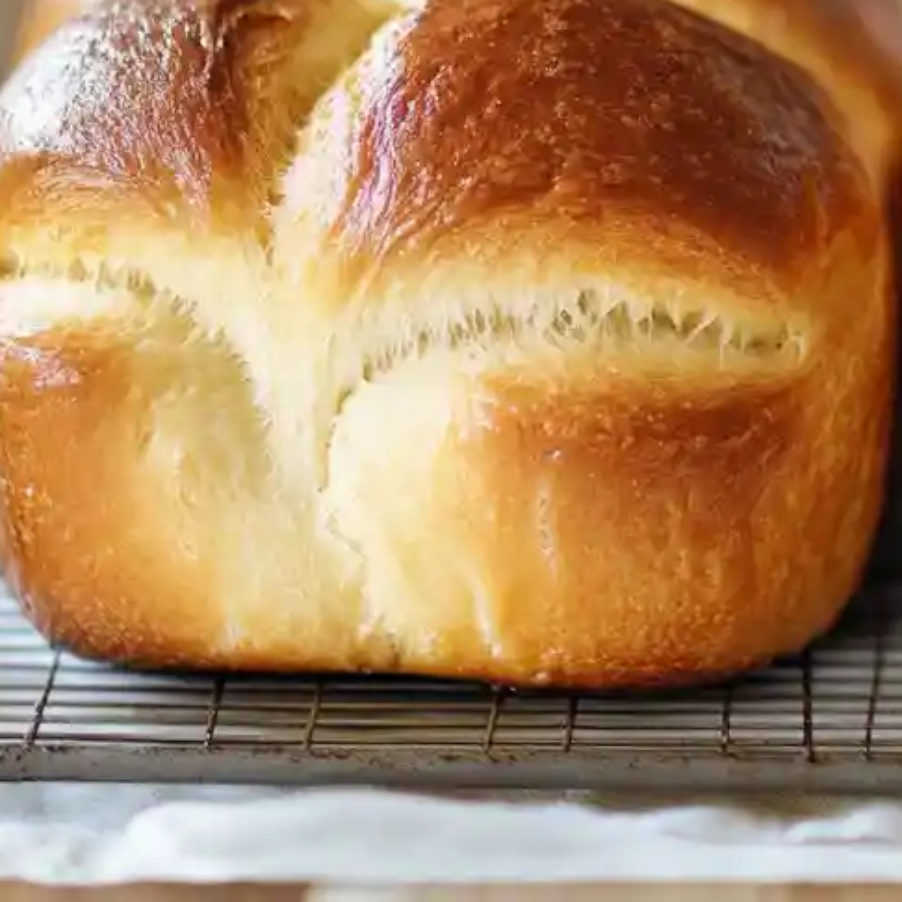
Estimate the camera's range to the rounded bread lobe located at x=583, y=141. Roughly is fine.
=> 465mm or so.
